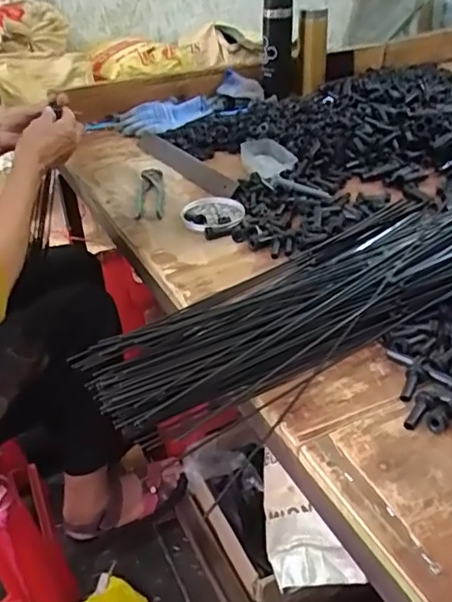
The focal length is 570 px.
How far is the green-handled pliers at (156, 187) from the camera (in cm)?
90.6
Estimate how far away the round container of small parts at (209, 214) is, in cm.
82.0
